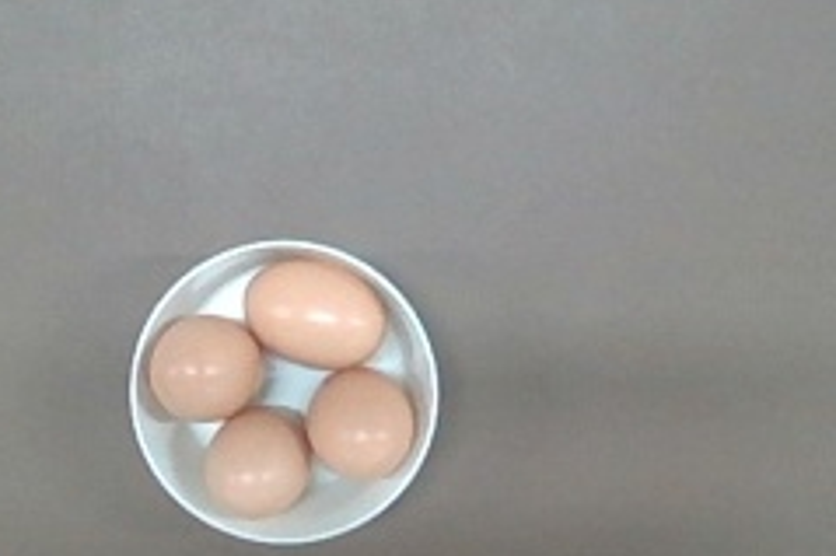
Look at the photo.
**Question:** Should the robot plan a wider path for the white bowl at column 334, row 508 than for the rounded brown egg at column 358, row 414? Answer in JSON.
**Answer:** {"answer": "yes"}

**Question:** Suppose the rounded brown egg at column 358, row 414 and the white bowl at column 334, row 508 traded containers that were each made to measure. Which would end up not fitting, the white bowl at column 334, row 508 or the rounded brown egg at column 358, row 414? Answer in JSON.
**Answer:** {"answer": "the white bowl"}

